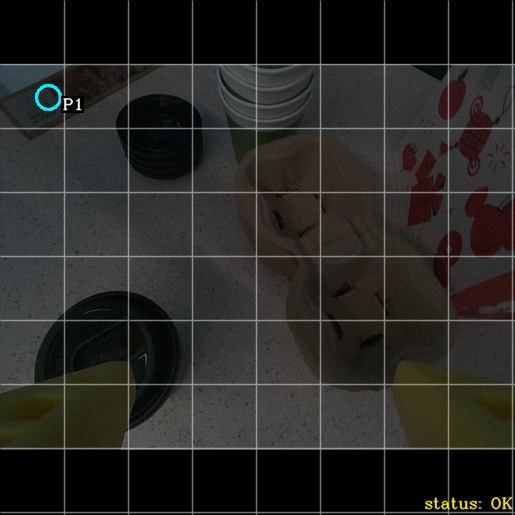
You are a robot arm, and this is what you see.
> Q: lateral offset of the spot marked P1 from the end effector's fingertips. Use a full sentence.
Measured sideways from the fingers, the position of the spot marked P1 is 25 centimetres to the left.
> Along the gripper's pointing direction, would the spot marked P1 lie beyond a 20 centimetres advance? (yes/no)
yes
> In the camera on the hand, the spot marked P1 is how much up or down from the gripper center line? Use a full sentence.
To bring the jaws onto the spot marked P1 vertically in the wrist view, the gripper should travel 8 centimetres up.
